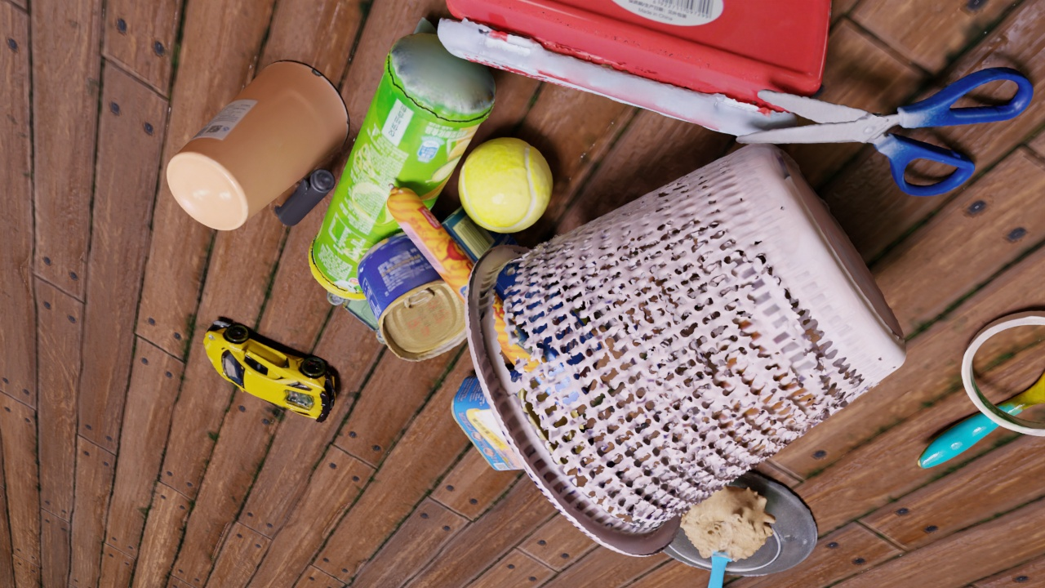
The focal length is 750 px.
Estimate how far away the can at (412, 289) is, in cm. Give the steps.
Edges: (368, 250), (454, 347)
Real size across the view ≈ 10.0 cm
Size in pixels = √((454 − 368)² + (347 − 250)²) = 130 px
Depth = focal length × real size ÷ size in pixels = 750 × 10.0 ÷ 130 = 57.7 cm
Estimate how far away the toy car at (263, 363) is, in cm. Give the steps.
Edges: (203, 340), (336, 397)
Real size across the view ≈ 15.0 cm
Size in pixels = √((336 − 203)² + (397 − 340)²) = 145 px
Depth = focal length × real size ÷ size in pixels = 750 × 15.0 ÷ 145 = 77.6 cm
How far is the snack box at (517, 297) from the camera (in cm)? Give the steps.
Edges: (457, 209), (542, 402)
Real size across the view ≈ 15.4 cm
Size in pixels = √((542 − 457)² + (402 − 209)²) = 211 px
Depth = focal length × real size ÷ size in pixels = 750 × 15.4 ÷ 211 = 54.7 cm
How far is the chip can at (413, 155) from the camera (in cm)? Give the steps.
Edges: (461, 59), (319, 285)
Real size across the view ≈ 18.8 cm
Size in pixels = √((461 − 319)² + (285 − 59)²) = 267 px
Depth = focal length × real size ÷ size in pixels = 750 × 18.8 ÷ 267 = 52.8 cm
